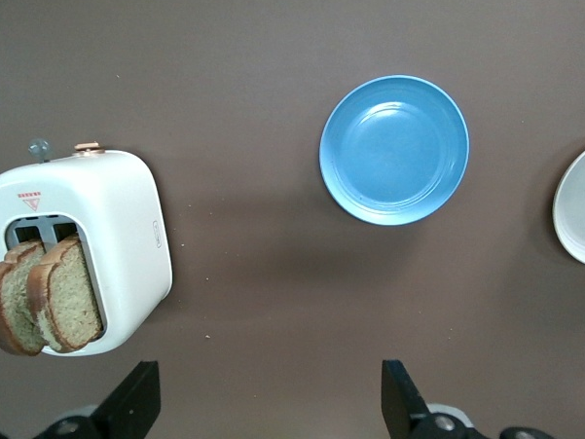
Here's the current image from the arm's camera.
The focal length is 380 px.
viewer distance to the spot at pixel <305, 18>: 49 cm
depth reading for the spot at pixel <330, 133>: 51 cm
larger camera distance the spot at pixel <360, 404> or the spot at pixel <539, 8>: The spot at pixel <360, 404>
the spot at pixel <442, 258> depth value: 56 cm
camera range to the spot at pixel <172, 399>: 64 cm
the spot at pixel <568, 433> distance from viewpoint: 64 cm
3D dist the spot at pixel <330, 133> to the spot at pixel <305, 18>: 15 cm
